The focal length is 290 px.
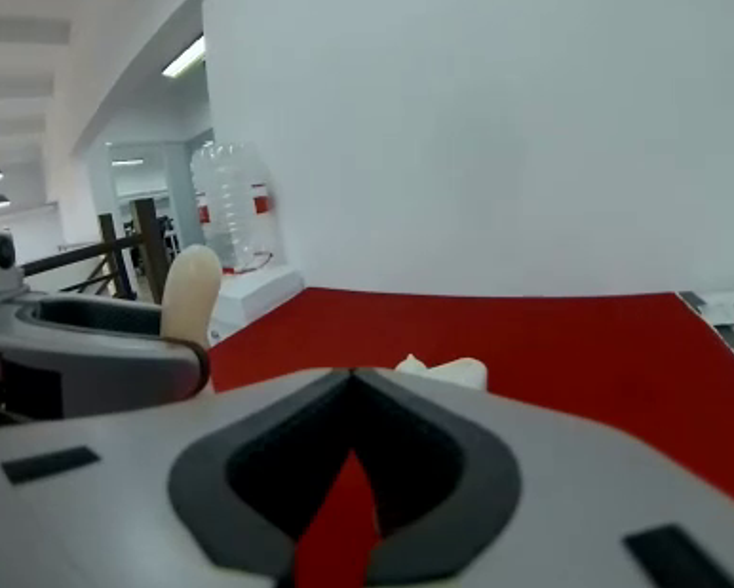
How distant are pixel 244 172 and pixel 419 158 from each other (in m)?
0.562

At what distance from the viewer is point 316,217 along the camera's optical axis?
0.929 meters

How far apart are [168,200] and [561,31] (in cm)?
522.6

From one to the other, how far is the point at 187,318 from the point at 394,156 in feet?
2.439

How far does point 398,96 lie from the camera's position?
0.658 metres

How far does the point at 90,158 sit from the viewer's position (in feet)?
8.165

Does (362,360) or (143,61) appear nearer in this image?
(362,360)

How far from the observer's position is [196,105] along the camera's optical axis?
3.245 m

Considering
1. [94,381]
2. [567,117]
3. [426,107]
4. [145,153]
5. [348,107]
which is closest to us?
[94,381]

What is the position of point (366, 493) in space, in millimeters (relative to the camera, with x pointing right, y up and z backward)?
(2, -272, -370)

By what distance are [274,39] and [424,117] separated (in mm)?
621

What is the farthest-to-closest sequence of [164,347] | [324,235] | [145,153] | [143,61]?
[145,153] → [143,61] → [324,235] → [164,347]

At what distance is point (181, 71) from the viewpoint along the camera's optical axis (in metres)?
2.268

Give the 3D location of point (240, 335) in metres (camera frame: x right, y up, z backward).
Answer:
(-0.359, -0.130, -0.795)

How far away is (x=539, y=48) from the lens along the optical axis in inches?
18.66

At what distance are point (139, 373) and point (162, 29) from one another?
1825 millimetres

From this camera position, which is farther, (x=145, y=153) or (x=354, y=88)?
(x=145, y=153)

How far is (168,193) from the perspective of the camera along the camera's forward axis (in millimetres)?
3671

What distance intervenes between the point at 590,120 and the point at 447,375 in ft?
2.144

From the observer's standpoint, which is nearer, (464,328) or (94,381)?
(94,381)

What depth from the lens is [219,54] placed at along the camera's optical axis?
2.664ft

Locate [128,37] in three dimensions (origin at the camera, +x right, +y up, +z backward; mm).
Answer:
(-1479, 1492, -961)

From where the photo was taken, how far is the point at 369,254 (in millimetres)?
901
